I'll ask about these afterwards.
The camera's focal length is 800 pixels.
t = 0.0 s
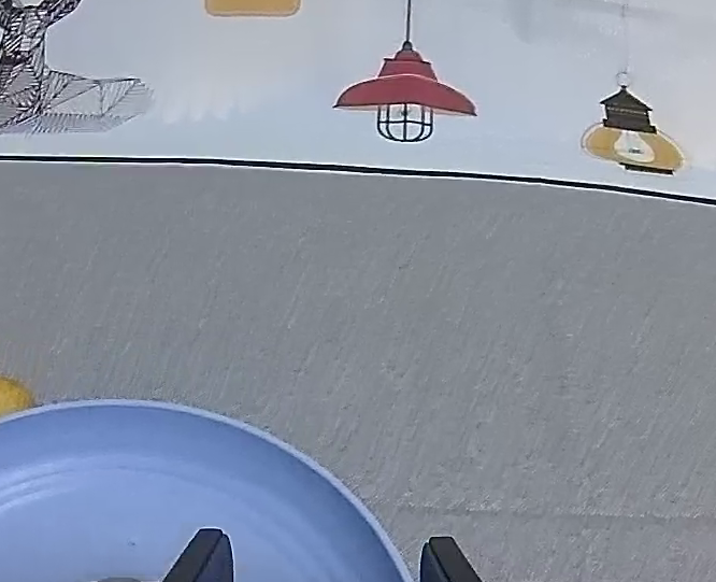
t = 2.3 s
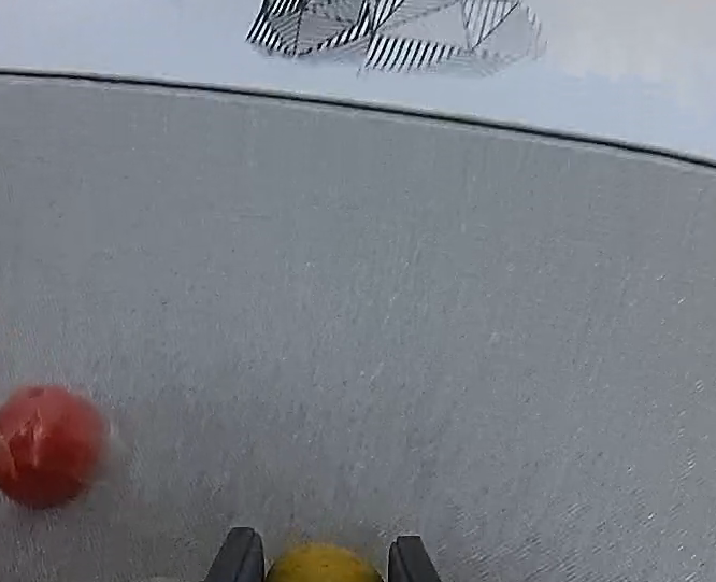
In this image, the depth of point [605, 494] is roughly 0.189 m.
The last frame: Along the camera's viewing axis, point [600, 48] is 0.308 m out.
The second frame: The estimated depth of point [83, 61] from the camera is 0.332 m.
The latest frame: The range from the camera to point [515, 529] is 0.185 m.
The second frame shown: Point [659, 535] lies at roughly 0.180 m from the camera.
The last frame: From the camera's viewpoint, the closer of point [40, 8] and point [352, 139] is point [352, 139].
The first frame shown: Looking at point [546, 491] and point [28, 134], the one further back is point [28, 134].
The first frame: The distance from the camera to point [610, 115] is 0.466 m.
